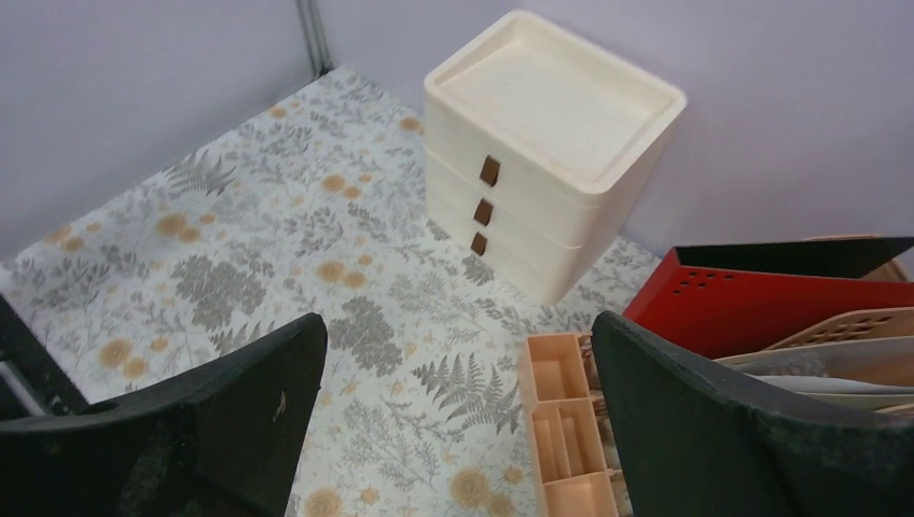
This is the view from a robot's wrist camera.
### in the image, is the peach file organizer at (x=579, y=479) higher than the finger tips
No.

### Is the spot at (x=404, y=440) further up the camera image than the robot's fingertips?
No.

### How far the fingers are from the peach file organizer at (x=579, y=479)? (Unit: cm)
From the fingertips, the distance to the peach file organizer at (x=579, y=479) comes to 44.6 cm.

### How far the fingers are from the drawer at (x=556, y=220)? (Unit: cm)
From the fingertips, the distance to the drawer at (x=556, y=220) comes to 42.3 cm.

